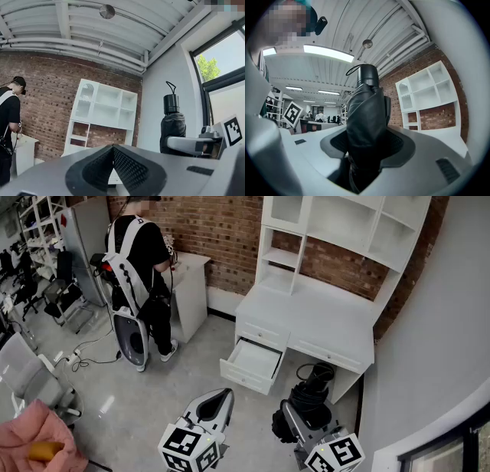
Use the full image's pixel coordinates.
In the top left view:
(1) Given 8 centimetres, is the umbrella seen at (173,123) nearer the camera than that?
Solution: nope
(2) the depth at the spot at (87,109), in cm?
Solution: It's roughly 110.8 centimetres from the lens.
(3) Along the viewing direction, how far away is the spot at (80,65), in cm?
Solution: Its depth is about 153.7 centimetres.
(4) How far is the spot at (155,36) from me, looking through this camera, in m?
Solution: Looks like 1.354 metres.
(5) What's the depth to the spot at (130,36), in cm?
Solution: 141.8 centimetres.
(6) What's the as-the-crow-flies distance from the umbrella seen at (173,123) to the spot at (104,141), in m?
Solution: ~1.461 metres
